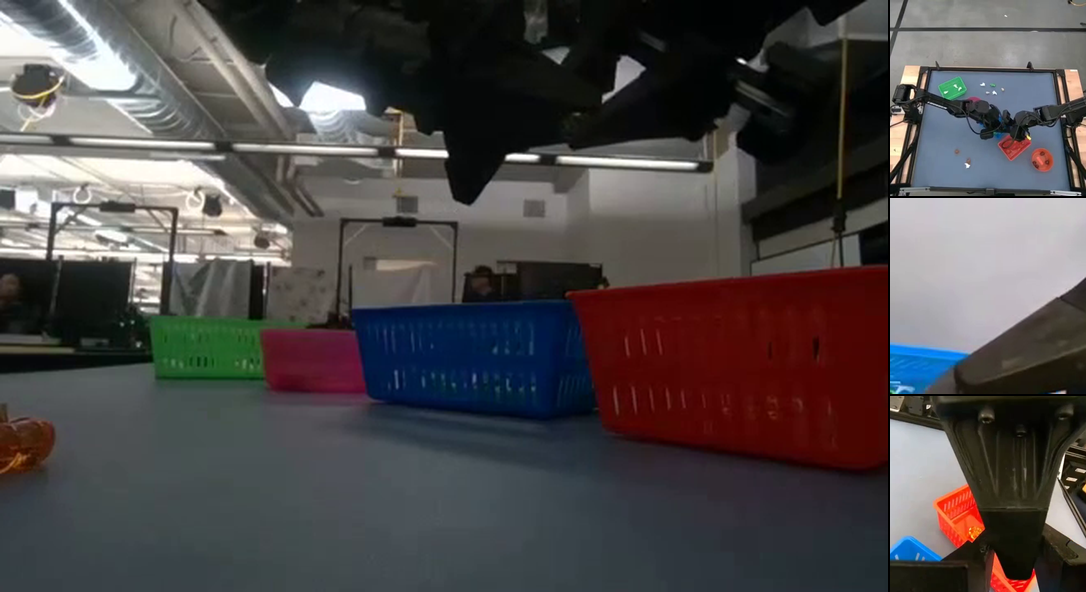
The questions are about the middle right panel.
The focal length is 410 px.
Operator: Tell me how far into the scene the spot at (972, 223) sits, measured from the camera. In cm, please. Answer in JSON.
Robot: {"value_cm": 33}
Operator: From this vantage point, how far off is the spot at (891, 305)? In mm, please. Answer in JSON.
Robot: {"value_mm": 263}
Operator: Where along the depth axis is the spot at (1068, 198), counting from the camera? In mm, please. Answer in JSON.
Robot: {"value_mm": 441}
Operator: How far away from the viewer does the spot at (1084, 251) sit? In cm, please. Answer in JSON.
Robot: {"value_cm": 44}
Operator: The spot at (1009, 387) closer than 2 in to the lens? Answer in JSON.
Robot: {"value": false}
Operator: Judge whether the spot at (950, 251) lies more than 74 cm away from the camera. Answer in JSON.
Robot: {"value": false}
